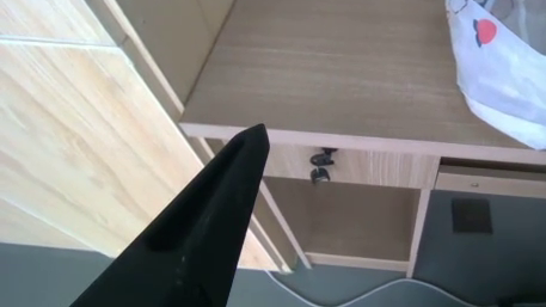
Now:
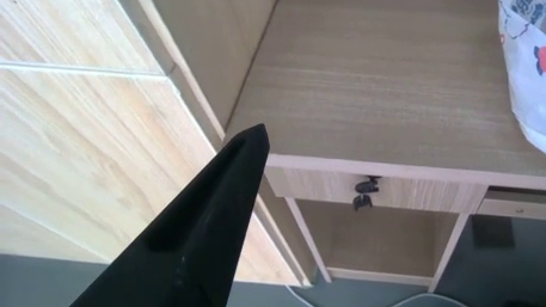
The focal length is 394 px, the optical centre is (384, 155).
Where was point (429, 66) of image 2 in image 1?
[385, 45]
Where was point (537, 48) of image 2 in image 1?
[475, 21]
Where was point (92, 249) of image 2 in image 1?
[74, 234]
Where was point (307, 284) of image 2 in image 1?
[287, 270]
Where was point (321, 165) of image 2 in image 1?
[276, 137]
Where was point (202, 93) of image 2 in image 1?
[157, 66]
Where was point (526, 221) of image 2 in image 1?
[504, 208]
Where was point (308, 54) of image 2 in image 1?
[269, 34]
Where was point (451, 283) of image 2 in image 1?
[428, 268]
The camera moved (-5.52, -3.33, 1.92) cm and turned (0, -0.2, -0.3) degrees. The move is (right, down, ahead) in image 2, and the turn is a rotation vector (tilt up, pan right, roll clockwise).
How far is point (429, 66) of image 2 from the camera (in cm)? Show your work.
Match in image 1: (385, 45)
Lens distortion: small
Corrected for the turn = (385, 45) rotated by (0, 0.2, 0.3) degrees = (387, 45)
Disparity in x = 387 - 429 = -42 px
Pixels from centre = 387 - 384 = 3 px
Depth = (focal length × move right - pixels from centre × move ahead) / disparity = (394 × (-5.52) - 3 × 1.92) / (-42) = (-2174.88 - 5.76) / (-42) = -2180.64 / (-42) = 51.9 cm
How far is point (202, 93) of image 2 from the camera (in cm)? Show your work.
Match in image 1: (157, 66)
Lens distortion: small
Corrected for the turn = (157, 66) rotated by (0, 0.2, 0.3) degrees = (159, 65)
Disparity in x = 159 - 202 = -43 px
Pixels from centre = 159 - 384 = -225 px
Depth = (focal length × move right - pixels from centre × move ahead) / disparity = (394 × (-5.52) - (-225) × 1.92) / (-43) = (-2174.88 - (-432)) / (-43) = -1742.88 / (-43) = 40.5 cm
